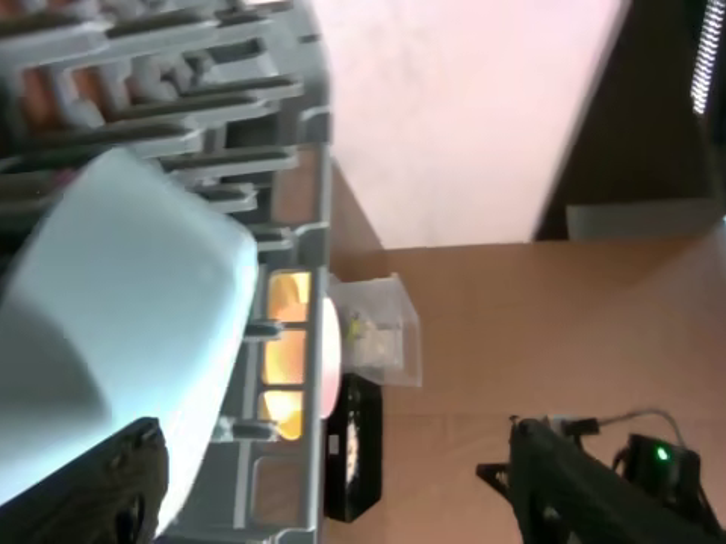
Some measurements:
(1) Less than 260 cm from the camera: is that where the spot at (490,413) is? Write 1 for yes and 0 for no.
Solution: 1
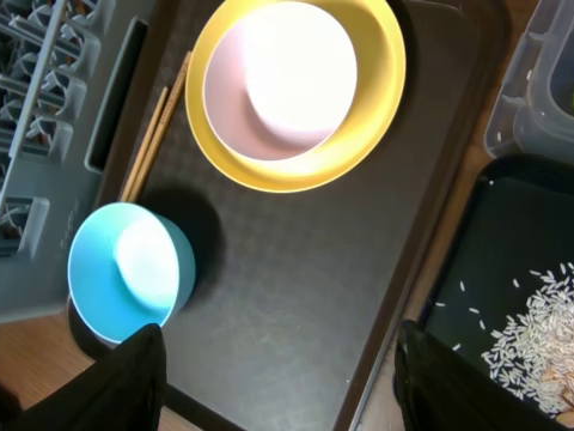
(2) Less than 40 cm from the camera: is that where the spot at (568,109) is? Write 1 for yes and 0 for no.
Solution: 1
